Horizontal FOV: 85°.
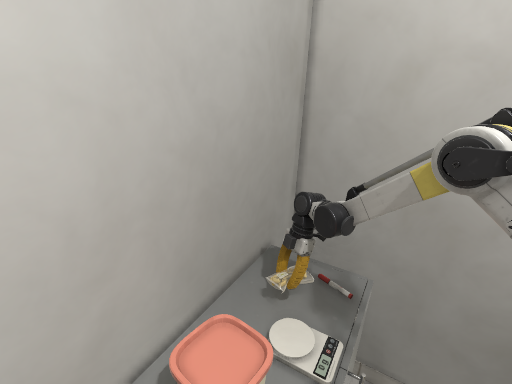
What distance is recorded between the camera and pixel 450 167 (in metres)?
0.408

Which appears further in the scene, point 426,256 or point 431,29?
point 426,256

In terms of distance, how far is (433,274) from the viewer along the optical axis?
114.7 centimetres

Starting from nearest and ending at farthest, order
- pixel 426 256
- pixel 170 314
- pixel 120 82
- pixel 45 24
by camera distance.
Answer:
pixel 45 24
pixel 120 82
pixel 170 314
pixel 426 256

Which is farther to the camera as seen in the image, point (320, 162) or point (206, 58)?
point (320, 162)

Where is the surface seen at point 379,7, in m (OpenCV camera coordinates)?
(0.426, -0.636, 0.964)

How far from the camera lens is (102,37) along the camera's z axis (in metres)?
0.437

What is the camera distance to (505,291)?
3.395 feet

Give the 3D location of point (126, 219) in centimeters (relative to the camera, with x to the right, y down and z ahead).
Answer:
(-25.4, 5.4, 54.8)

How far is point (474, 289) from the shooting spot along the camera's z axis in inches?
42.75

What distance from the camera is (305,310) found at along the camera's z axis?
87.0cm

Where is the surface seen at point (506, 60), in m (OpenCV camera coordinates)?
(0.758, -0.398, 0.846)

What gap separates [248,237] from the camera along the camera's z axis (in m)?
1.024

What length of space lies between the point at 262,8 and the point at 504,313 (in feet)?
4.499

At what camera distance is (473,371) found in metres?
1.186

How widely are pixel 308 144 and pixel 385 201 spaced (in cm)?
68.6

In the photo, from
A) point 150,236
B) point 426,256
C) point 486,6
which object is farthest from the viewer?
point 426,256

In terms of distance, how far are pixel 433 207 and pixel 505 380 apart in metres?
0.779

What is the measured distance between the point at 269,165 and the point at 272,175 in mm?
56

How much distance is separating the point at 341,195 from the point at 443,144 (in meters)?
0.817

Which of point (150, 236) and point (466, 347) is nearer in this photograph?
point (150, 236)

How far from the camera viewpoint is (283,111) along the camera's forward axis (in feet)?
3.441

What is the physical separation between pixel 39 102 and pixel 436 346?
1603 mm
